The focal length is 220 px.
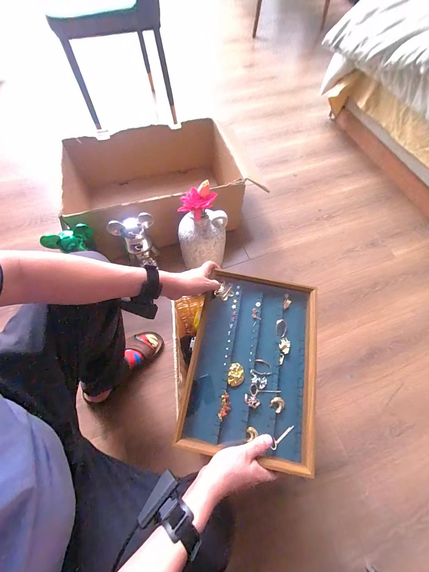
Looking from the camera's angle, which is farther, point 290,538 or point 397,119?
point 397,119

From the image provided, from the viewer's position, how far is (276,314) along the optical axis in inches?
20.24

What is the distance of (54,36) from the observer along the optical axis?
81.4cm

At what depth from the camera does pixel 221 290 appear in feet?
1.73

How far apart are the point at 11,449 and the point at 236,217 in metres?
0.86

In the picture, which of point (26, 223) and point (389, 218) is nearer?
point (26, 223)

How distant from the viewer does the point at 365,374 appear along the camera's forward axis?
0.76 meters

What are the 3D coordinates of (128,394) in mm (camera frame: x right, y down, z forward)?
(-277, 349, 724)

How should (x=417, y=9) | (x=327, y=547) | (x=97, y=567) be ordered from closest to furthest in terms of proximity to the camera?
(x=97, y=567) → (x=327, y=547) → (x=417, y=9)

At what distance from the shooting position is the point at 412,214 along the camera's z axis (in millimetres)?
1093

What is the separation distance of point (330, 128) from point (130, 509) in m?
1.83

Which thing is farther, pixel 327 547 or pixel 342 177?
pixel 342 177

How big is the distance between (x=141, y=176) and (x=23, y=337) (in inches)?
35.37

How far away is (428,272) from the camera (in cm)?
93.3

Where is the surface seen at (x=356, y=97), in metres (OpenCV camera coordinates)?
(0.747, -0.996, 1.182)

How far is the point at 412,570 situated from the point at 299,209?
1.20 meters

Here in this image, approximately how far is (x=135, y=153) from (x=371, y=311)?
1.15 m

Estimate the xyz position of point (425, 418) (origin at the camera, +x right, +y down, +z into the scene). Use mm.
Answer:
(674, 424, 716)

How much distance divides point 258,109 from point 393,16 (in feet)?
2.09

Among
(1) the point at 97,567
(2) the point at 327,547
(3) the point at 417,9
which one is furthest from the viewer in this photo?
(3) the point at 417,9

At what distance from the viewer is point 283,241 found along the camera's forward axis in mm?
991

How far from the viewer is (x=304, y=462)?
0.39m

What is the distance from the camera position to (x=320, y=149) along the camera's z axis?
123.8cm
